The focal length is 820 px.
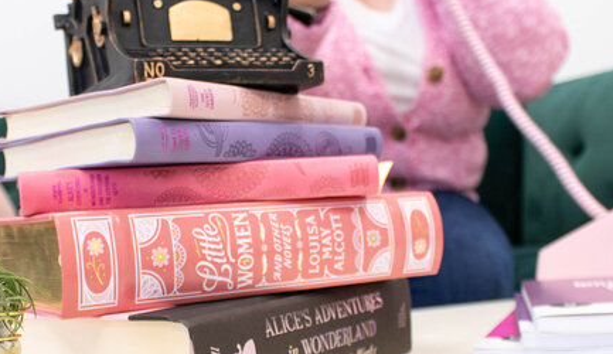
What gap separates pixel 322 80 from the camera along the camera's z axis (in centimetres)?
63

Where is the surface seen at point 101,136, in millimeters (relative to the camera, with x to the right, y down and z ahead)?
(-133, -26, 526)

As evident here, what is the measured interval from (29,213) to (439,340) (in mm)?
413

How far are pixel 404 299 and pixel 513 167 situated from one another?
171 centimetres

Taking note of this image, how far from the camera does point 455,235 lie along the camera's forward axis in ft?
4.36

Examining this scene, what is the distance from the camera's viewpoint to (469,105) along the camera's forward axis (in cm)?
136

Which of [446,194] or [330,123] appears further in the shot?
[446,194]

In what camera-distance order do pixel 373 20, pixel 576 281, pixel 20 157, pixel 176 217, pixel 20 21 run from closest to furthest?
pixel 176 217 < pixel 20 157 < pixel 576 281 < pixel 373 20 < pixel 20 21

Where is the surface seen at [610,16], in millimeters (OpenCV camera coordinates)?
(856, -452, 2432)

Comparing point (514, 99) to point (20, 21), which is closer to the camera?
point (514, 99)

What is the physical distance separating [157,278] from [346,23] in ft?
2.68

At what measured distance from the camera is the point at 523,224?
89.0 inches

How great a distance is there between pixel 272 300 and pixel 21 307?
0.19 meters

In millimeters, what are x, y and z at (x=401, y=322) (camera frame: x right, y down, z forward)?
(76, 118, 670)

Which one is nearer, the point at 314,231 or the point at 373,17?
the point at 314,231

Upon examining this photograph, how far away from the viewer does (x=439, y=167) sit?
1363 millimetres

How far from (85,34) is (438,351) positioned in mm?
390

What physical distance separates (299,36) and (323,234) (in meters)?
0.61

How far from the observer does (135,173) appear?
53cm

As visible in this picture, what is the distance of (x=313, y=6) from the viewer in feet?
3.49

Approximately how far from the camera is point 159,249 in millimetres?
499

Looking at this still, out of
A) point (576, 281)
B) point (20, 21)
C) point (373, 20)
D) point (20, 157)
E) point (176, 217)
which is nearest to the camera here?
point (176, 217)

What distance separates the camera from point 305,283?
57cm
